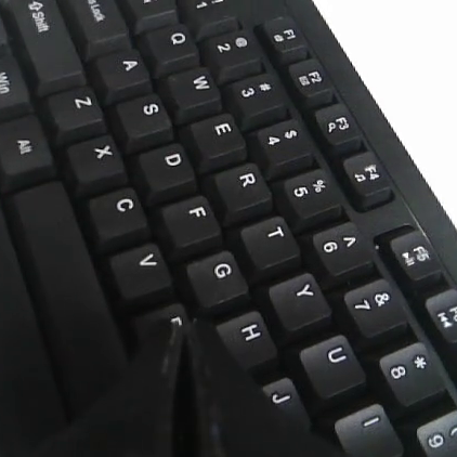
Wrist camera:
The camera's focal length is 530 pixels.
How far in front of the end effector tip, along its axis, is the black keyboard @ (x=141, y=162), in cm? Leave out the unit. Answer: 5.7
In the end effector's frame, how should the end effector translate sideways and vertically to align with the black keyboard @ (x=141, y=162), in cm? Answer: left: 1.1, up: 3.9
